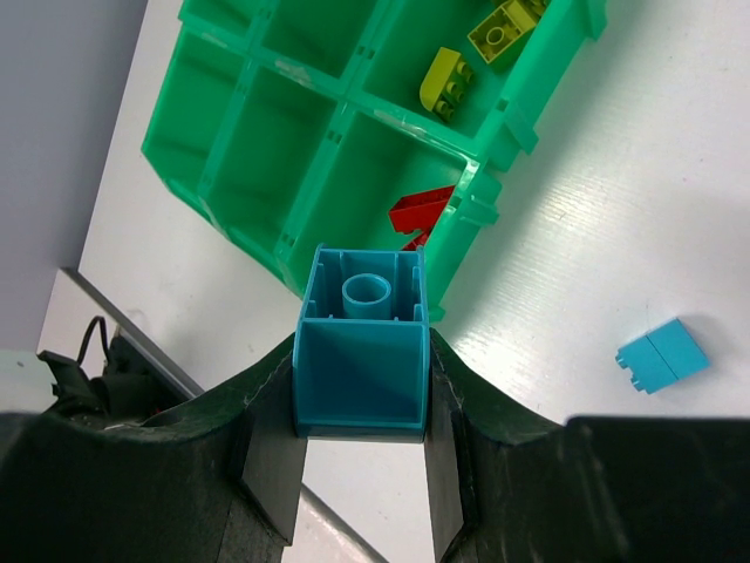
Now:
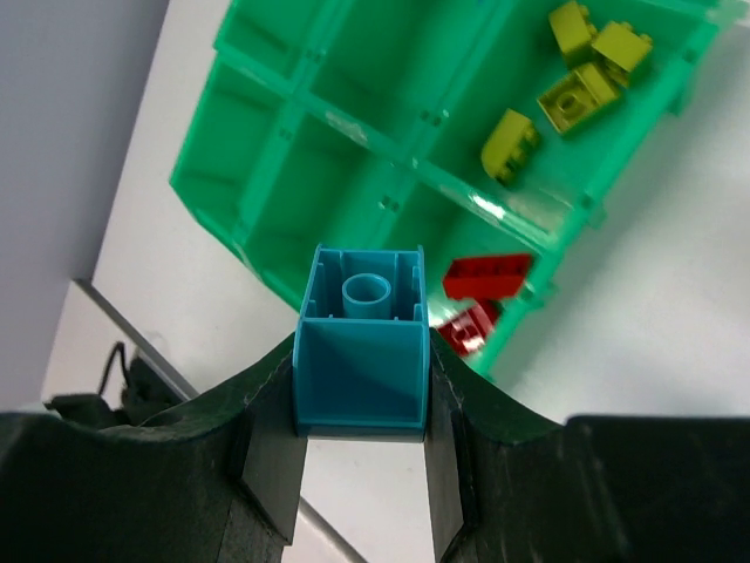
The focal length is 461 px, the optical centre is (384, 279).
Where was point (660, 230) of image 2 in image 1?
[587, 148]
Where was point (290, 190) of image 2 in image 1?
[249, 145]
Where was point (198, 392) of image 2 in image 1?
[175, 361]
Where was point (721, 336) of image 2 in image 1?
[648, 241]
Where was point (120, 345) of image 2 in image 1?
[100, 319]
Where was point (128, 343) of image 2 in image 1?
[110, 320]
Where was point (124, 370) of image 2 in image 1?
[105, 346]
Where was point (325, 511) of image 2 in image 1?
hidden
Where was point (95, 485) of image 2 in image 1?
on the gripper
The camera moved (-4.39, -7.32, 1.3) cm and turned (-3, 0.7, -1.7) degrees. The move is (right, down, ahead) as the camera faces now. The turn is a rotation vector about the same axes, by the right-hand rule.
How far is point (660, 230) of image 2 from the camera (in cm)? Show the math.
Match in image 1: (587, 148)
Lens distortion: small
With the camera's turn undone = (587, 148) rotated by (3, -0.7, 1.7) degrees = (588, 128)
Shift in y = 128 - 230 = -102 px
Pixels from centre = 128 - 279 = -151 px
Depth = (focal length * move down - pixels from centre * move ahead) / shift = (461 * (-7.32) - (-151) * 1.3) / (-102) = (-3374.52 - (-196.3)) / (-102) = -3178.22 / (-102) = 31.2 cm
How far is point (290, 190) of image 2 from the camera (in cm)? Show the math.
Match in image 1: (249, 145)
Lens distortion: small
With the camera's turn undone = (249, 145) rotated by (3, -0.7, 1.7) degrees = (245, 114)
Shift in y = 114 - 190 = -76 px
Pixels from centre = 114 - 279 = -165 px
Depth = (focal length * move down - pixels from centre * move ahead) / shift = (461 * (-7.32) - (-165) * 1.3) / (-76) = (-3374.52 - (-214.5)) / (-76) = -3160.02 / (-76) = 41.6 cm
